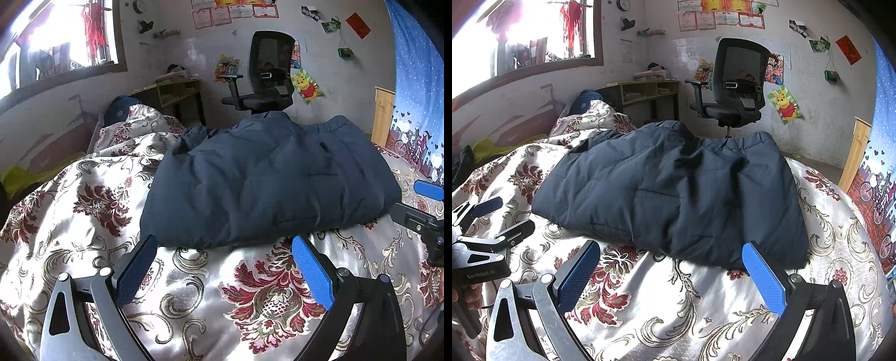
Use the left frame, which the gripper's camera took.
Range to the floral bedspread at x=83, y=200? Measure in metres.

0.265 metres

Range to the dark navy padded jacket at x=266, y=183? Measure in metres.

0.220 metres

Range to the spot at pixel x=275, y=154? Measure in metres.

0.243 metres

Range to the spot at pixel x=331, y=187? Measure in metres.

0.213 metres

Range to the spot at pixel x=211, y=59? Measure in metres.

1.502 metres

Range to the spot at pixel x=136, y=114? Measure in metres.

0.673 metres

